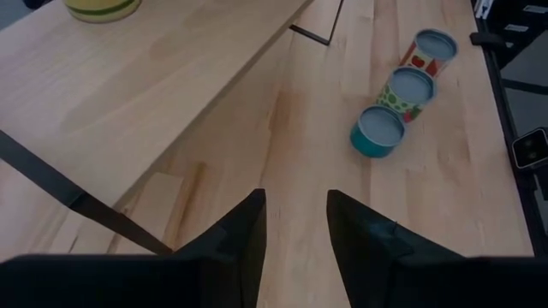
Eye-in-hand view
Q1. Ignore everything else; how wide is the grey-topped can near (x=409, y=90) (cm)? A rough figure will do. Reply in plain English.
A1. I'd estimate 6cm.

